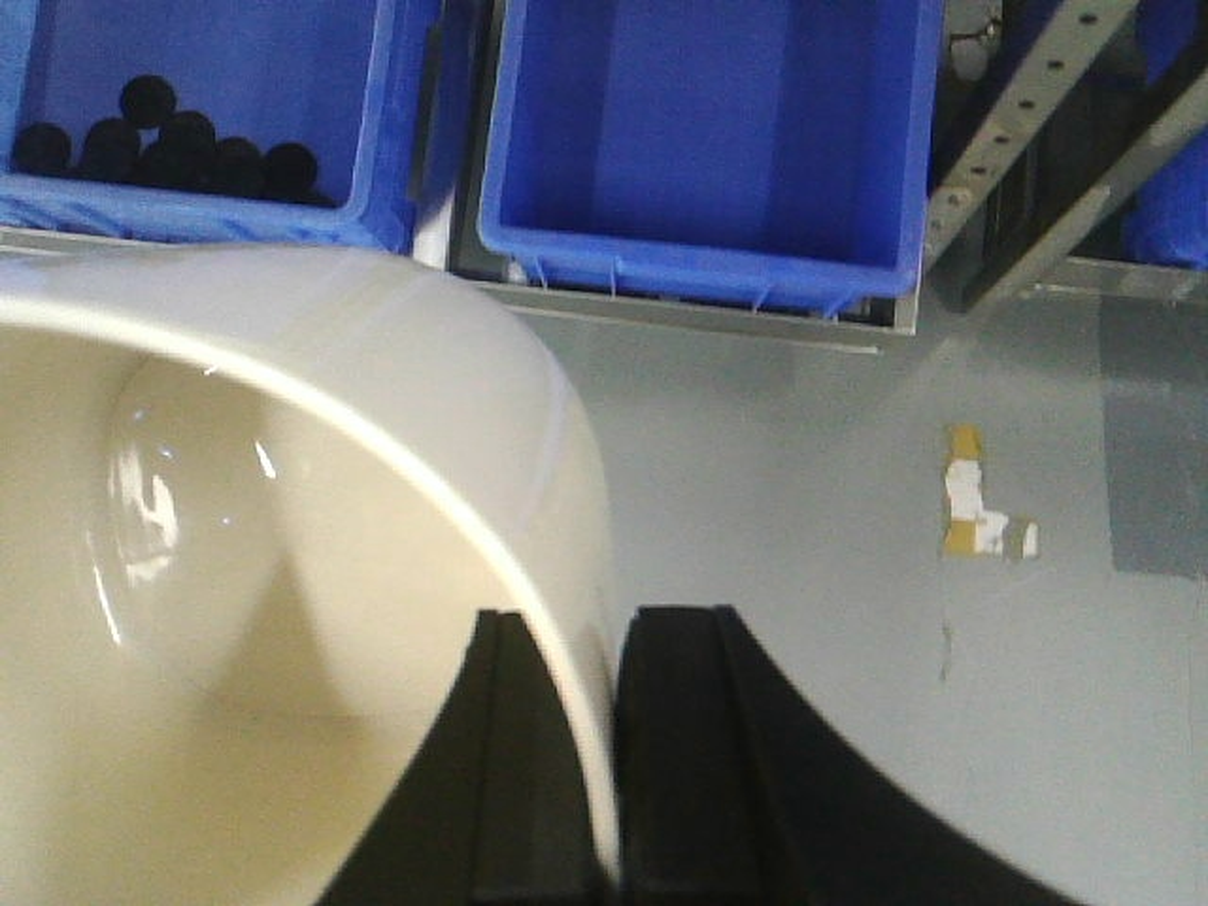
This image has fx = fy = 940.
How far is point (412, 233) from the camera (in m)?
0.926
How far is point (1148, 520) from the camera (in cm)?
108.2
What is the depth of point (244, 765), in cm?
17.1
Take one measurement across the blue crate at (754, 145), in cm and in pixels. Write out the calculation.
True size ≈ 34.3 cm
Edge pixels: (491, 123), (926, 161)
Size in pixels = sqrt((926 - 491)^2 + (161 - 123)^2) = 437 px
